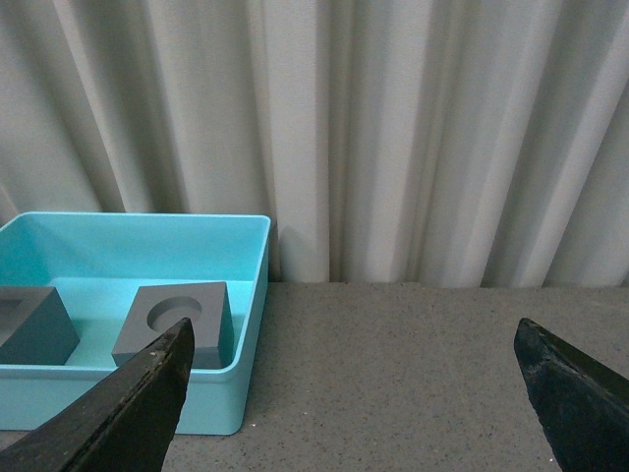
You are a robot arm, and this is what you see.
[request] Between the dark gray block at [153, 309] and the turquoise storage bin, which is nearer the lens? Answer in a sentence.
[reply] The dark gray block is nearer.
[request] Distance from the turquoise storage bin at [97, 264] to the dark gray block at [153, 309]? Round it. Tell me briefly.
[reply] Roughly 21 cm.
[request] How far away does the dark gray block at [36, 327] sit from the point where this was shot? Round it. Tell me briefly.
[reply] Roughly 38 cm.
